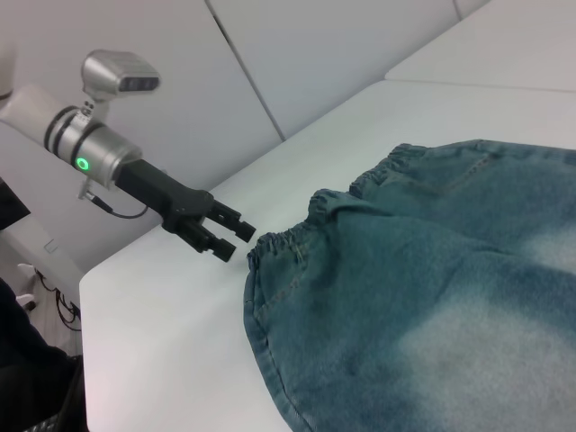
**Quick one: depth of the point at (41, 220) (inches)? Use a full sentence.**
Measured from the camera, the point at (41, 220) is 33.6in away.

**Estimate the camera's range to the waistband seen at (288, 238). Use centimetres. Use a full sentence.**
Measured from the camera, the waistband seen at (288, 238) is 61.4cm away.

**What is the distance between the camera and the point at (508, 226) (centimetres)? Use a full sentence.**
Measured from the camera, the point at (508, 226) is 46.4cm away.

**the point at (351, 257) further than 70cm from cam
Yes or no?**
no

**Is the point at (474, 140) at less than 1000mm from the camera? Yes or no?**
yes

